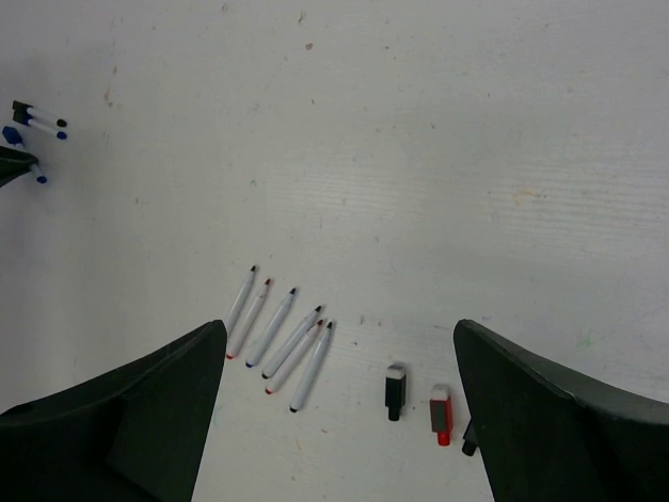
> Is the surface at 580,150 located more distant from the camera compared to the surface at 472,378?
Yes.
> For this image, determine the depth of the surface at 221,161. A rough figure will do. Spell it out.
Forty centimetres.
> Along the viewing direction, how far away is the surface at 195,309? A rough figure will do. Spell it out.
Forty-two centimetres.
